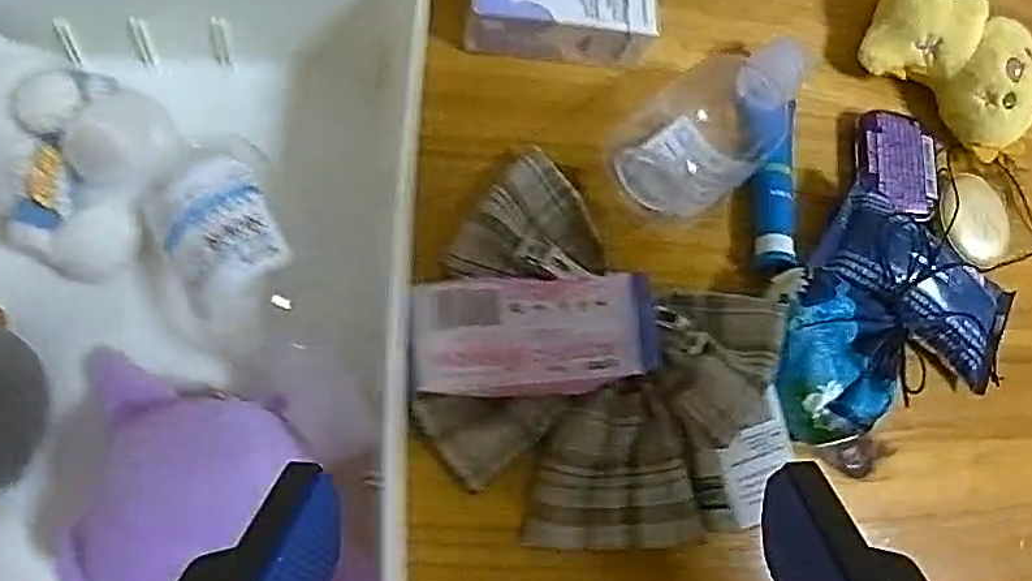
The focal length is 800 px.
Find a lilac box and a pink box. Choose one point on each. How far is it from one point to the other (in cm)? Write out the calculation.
Lilac box: at (560, 0), depth ≈ 33.0 cm
Pink box: at (529, 331), depth ≈ 29.2 cm
Offset in the image plane ≈ 13.8 cm
Depth offset = 33.0 − 29.2 = 3.8 cm
Distance = √(offset in the image plane² + depth offset²) = √(13.8² + 3.8²) = 14.3 cm
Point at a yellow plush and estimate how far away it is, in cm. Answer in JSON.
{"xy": [957, 44], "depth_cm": 36.5}
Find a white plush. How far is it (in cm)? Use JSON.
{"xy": [18, 143], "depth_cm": 24.9}
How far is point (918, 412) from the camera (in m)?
0.342
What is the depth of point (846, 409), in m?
0.305
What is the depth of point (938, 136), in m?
0.390
